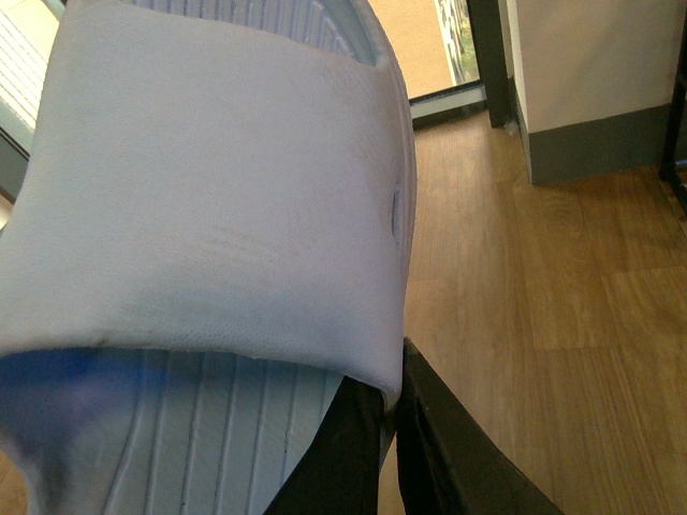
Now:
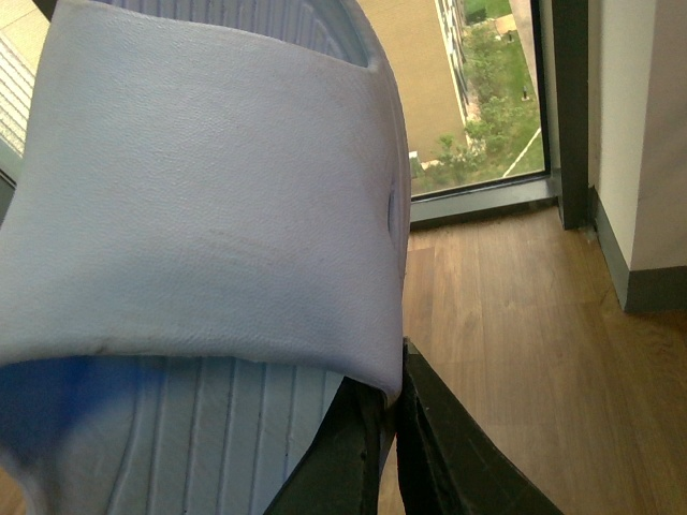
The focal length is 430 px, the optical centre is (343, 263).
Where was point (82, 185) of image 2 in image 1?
moved
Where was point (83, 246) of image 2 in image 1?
moved
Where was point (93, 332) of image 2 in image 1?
moved
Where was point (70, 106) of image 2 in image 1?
moved
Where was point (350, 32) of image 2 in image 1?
moved
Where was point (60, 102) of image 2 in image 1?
moved
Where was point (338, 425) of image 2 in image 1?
on the gripper
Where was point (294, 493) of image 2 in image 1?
on the gripper
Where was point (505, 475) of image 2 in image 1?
on the gripper
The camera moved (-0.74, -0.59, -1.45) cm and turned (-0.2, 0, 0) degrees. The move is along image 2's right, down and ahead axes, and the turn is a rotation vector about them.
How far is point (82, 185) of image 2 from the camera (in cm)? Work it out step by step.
In image 1: it moved, so can't triangulate
Estimated depth ≈ 7.6 cm
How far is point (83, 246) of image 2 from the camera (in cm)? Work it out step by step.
In image 1: it moved, so can't triangulate
Estimated depth ≈ 7.1 cm
